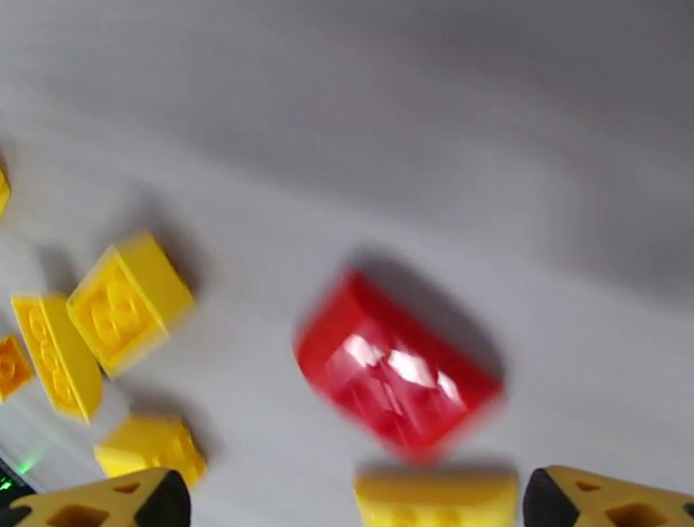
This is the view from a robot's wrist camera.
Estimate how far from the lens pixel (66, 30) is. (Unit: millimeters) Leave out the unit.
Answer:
143
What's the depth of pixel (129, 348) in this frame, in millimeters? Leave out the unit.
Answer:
155
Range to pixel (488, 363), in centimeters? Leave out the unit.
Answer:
13.7
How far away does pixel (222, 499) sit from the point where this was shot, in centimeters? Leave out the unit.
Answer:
20.9
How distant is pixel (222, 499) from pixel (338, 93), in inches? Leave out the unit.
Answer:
7.7
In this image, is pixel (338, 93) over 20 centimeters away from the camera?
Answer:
no
